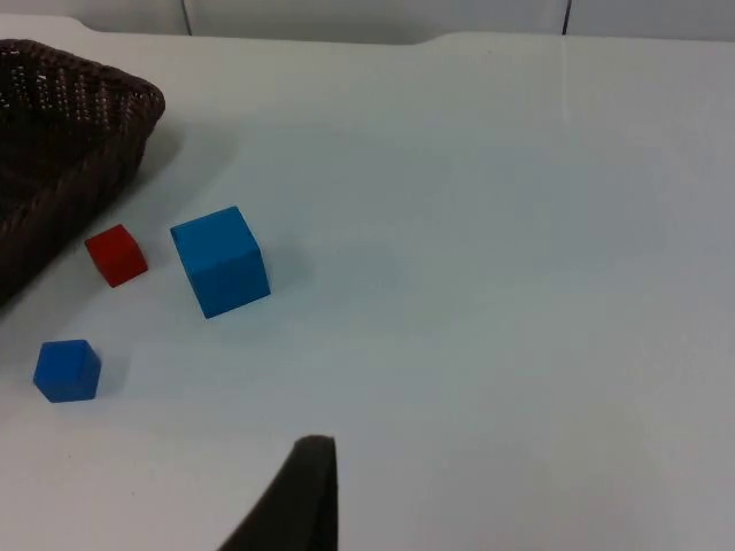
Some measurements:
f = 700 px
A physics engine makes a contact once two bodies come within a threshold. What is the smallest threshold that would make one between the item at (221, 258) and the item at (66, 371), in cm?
Approximately 7.2 centimeters.
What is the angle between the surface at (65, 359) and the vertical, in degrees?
Approximately 88 degrees.
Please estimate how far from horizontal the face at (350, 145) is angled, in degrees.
Approximately 0 degrees.
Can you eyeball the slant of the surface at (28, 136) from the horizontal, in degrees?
Approximately 1 degree.
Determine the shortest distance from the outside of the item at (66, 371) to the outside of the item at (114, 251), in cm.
Approximately 6.9 centimeters.
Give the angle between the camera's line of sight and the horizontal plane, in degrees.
Approximately 48 degrees.
